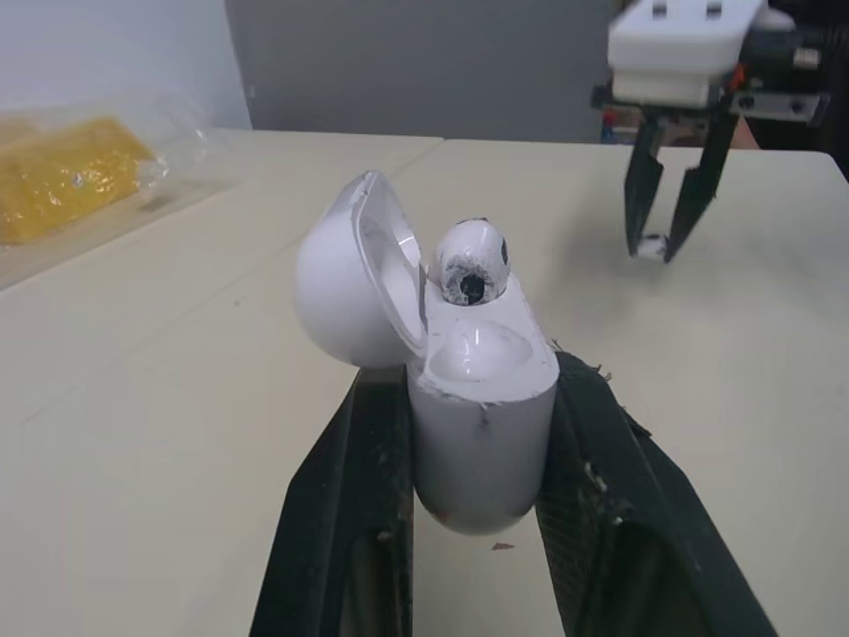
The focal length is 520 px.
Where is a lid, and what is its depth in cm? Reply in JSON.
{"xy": [361, 278], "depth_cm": 6.7}
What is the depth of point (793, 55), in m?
0.200
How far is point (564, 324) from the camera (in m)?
0.281
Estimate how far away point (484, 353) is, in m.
0.069
